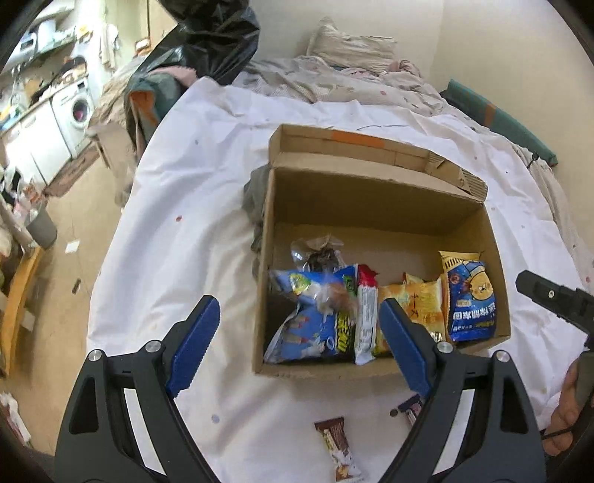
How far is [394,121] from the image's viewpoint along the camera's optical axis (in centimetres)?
66.4

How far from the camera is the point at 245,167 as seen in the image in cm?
42.7

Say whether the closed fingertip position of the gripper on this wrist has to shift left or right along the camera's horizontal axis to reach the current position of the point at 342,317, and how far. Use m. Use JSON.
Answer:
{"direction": "right", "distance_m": 0.043}

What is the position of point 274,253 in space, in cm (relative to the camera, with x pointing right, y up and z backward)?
(-3.0, -1.9, -28.3)

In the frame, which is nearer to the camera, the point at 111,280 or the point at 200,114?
the point at 111,280

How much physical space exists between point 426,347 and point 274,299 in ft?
0.480

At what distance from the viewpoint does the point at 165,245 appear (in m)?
0.295

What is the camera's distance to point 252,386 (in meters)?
0.200

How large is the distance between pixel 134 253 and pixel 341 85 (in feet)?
2.847

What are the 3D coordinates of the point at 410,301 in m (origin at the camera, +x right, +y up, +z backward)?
(0.123, -0.069, -0.222)

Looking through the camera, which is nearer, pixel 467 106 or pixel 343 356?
pixel 343 356

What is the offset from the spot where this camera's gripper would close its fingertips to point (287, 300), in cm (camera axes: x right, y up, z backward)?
(-0.9, -1.9, -6.5)

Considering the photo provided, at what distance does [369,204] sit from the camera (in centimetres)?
25.9

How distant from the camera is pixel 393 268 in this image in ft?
0.946

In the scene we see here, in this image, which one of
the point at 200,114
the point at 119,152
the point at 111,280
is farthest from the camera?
the point at 119,152

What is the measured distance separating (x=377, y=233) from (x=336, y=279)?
5.11 inches

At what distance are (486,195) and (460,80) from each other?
1570 mm

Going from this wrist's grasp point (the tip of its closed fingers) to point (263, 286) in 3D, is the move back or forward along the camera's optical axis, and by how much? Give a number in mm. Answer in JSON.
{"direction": "forward", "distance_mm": 41}

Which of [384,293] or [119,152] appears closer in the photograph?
[384,293]

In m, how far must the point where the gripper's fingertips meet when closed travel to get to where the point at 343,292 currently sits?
0.094

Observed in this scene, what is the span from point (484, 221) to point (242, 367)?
13.71 inches

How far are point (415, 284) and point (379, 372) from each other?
120 millimetres

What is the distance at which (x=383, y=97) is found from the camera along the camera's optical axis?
2.328 feet

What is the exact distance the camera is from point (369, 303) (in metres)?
0.214

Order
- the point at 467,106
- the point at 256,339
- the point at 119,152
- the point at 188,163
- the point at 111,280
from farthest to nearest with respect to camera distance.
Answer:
the point at 467,106
the point at 119,152
the point at 188,163
the point at 111,280
the point at 256,339

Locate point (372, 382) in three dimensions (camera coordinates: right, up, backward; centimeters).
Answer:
(8.3, -16.1, -20.9)

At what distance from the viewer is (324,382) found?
8.23 inches
